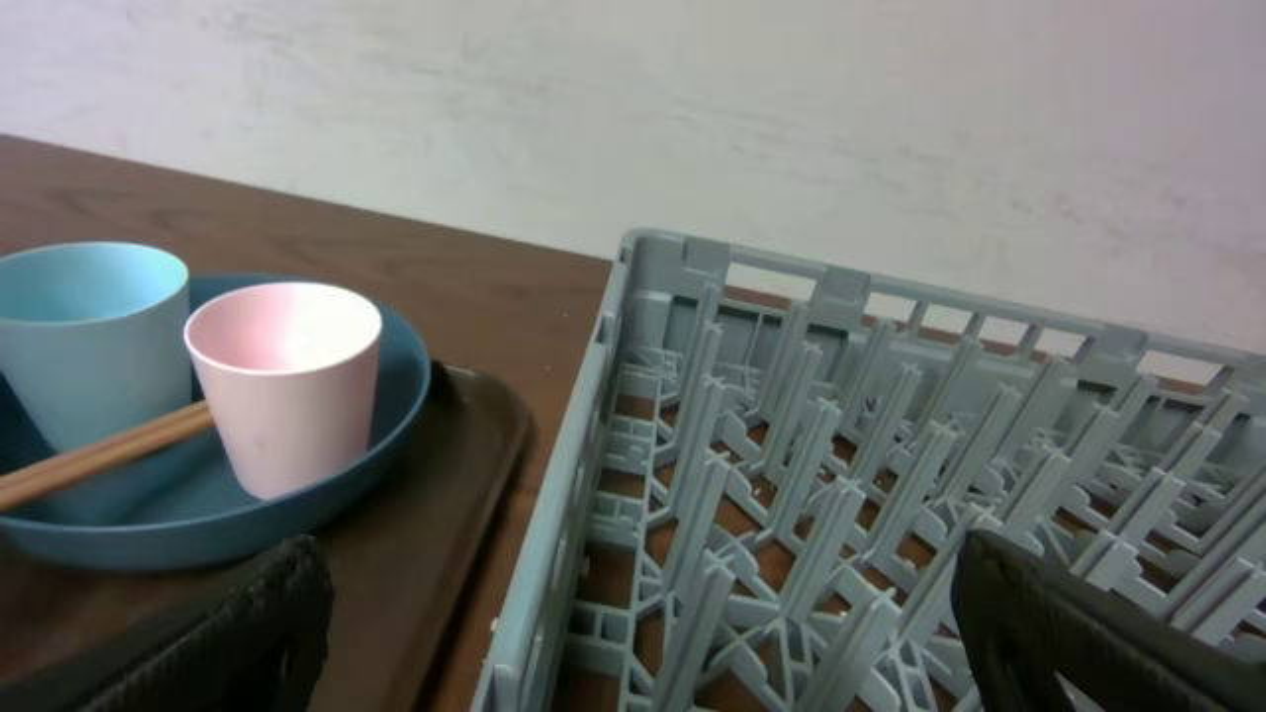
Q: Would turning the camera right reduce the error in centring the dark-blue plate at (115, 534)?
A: No.
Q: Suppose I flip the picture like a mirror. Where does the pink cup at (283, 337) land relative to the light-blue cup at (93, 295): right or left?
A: Left.
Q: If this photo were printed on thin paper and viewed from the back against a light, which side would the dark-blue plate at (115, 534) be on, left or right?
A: Right.
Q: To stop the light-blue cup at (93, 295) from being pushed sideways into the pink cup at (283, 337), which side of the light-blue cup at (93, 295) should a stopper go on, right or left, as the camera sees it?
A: Right.
